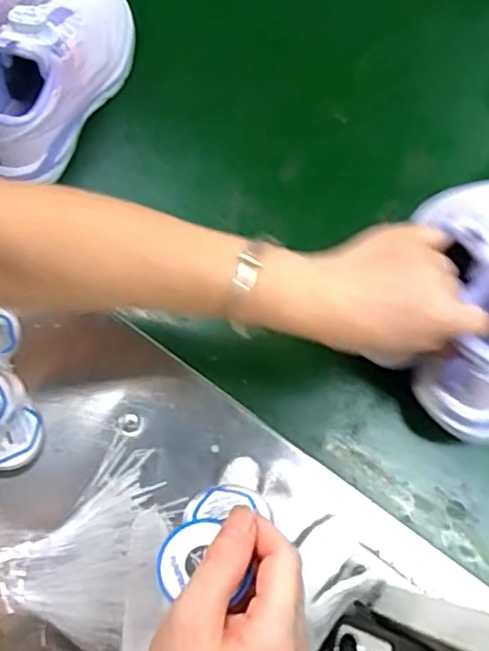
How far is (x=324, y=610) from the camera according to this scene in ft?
1.37

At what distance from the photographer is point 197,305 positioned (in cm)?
38.2

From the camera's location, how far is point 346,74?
55.6 centimetres

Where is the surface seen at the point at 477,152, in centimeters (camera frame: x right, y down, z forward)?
(21.2, -15.9, 59.0)

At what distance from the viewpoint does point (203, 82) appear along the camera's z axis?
0.53m

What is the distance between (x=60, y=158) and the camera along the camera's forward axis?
0.50 metres

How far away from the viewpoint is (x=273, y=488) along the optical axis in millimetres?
439

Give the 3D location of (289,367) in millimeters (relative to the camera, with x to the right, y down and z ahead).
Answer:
(35, 32, 511)

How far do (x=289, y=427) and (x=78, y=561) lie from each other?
0.596 feet

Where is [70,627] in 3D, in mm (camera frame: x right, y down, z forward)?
(-106, 181, 393)

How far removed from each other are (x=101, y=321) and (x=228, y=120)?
0.21 metres

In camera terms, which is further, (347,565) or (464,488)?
(464,488)

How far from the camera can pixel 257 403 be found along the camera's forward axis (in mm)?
500

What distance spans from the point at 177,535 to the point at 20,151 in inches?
11.75

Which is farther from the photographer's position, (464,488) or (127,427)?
(464,488)

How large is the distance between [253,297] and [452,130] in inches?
12.73

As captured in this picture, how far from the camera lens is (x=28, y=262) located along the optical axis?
0.34 m

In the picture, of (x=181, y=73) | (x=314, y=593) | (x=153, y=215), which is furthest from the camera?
(x=181, y=73)

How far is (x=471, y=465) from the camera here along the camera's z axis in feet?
1.65

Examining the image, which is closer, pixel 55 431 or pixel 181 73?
pixel 55 431

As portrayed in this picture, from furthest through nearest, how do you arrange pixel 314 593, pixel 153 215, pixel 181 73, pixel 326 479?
pixel 181 73
pixel 326 479
pixel 314 593
pixel 153 215

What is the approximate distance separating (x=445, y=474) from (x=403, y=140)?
28.5cm

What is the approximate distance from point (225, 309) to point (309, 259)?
0.06 metres
